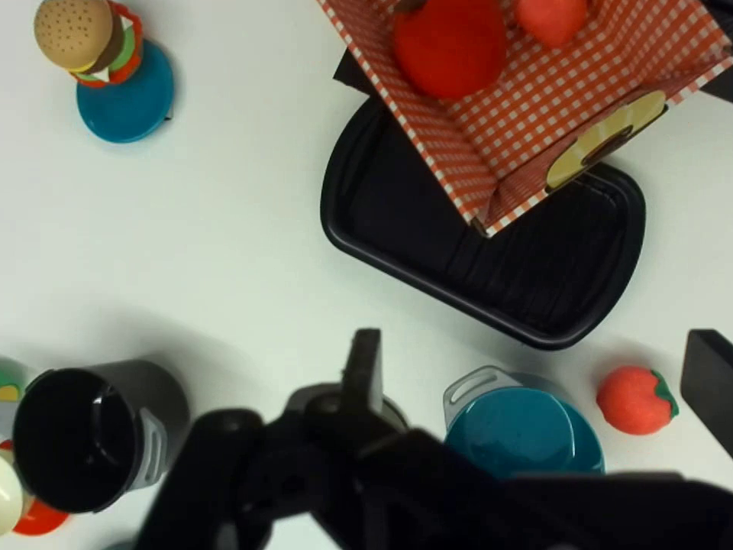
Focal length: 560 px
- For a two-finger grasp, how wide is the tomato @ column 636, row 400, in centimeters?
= 4.1
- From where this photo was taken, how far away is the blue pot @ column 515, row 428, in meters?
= 0.406
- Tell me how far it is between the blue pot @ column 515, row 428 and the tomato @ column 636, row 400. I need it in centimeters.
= 9.3
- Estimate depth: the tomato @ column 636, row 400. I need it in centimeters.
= 41.3
